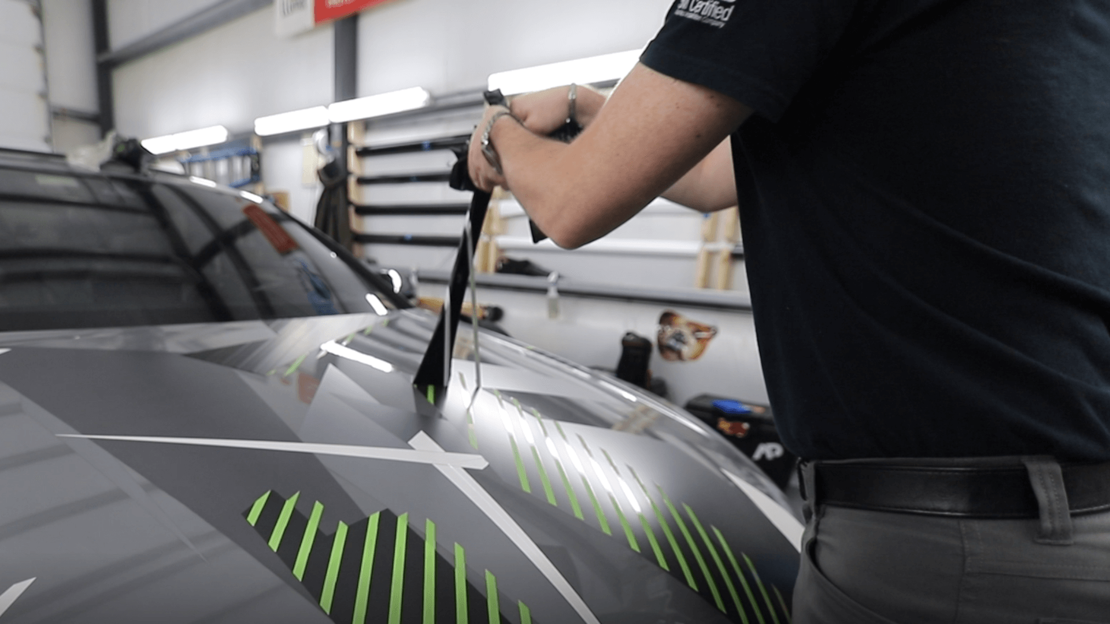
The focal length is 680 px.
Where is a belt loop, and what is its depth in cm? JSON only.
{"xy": [1050, 500], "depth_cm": 45.9}
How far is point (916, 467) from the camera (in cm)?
49.0
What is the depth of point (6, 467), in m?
0.55
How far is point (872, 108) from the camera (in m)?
0.47
